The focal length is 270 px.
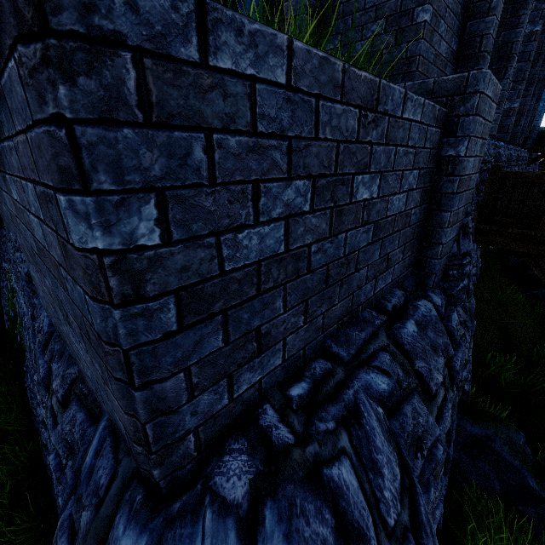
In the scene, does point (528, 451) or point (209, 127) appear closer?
point (209, 127)

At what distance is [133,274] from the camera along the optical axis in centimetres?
94

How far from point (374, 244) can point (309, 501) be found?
1.82 metres

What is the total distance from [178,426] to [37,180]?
120 centimetres

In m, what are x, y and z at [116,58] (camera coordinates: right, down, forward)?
(-0.42, -0.58, 0.73)

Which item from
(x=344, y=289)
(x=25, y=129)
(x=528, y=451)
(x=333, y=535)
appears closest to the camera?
(x=25, y=129)

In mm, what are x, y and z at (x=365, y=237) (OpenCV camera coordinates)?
(740, -280, 2162)

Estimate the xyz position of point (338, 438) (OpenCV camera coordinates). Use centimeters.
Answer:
(38, 96, 157)

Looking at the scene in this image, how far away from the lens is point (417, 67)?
12.8 ft

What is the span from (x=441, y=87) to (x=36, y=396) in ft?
26.4

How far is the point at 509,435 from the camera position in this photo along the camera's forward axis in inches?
139

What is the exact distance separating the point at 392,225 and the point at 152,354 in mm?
2255

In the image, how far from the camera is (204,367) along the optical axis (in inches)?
50.1

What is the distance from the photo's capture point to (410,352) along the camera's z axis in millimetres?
2420

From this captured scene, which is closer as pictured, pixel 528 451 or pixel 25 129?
pixel 25 129

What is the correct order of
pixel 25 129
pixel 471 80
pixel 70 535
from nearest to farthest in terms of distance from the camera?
pixel 25 129
pixel 70 535
pixel 471 80

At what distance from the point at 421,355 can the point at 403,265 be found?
103cm

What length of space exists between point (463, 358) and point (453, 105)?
2.90 metres

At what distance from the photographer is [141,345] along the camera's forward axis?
1038mm

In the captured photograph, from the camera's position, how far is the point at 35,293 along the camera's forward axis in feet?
13.0

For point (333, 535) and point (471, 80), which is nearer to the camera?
point (333, 535)

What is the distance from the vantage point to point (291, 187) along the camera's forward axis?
4.52 ft

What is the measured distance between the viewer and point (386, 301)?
2.79m
